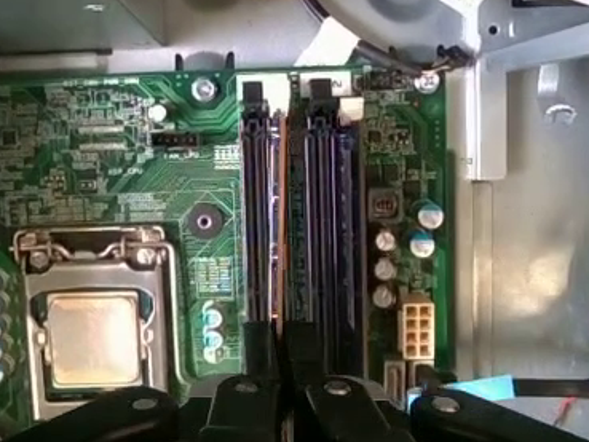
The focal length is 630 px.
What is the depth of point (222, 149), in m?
0.21
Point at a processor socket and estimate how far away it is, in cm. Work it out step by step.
Position in the image: (99, 283)
Opposite edges: (28, 325), (171, 309)
Size in pixels = sqrt((171 - 28)^2 + (325 - 309)^2) = 144 px
True size: about 4.8 cm
Distance from the camera = focal length * true size / size in pixels = 630 * 4.8 / 144 = 21.0 cm
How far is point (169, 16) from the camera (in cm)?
21.3
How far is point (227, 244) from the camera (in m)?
0.21
